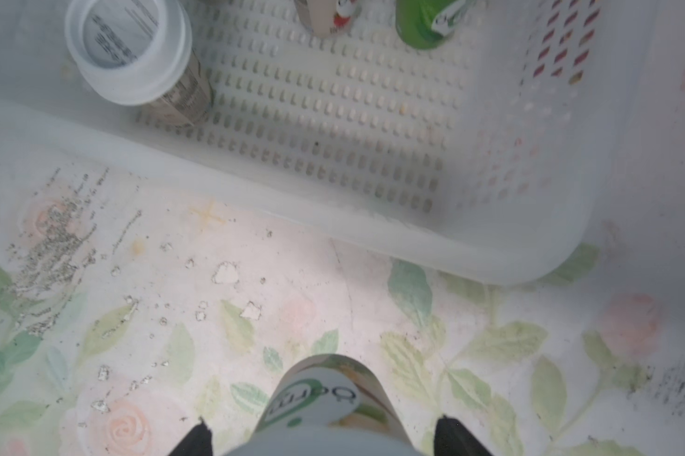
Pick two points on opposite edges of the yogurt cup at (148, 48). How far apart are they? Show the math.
Real size ≈ 6.7 cm
Edge pixels: (79, 71), (192, 35)
Size in pixels = √((192 − 79)² + (71 − 35)²) = 119 px
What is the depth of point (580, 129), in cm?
14.6
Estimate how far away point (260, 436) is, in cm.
6.7
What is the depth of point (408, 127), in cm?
25.0
